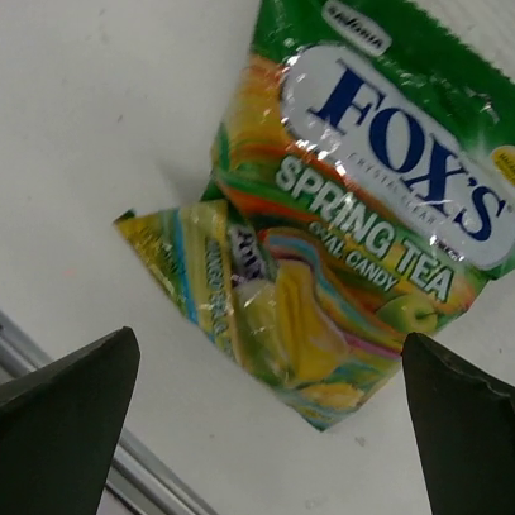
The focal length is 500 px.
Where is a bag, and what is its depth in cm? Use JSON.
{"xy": [389, 176], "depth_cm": 15.3}
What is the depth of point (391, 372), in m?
0.190
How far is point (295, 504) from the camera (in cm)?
27.7
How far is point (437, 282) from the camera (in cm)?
16.5
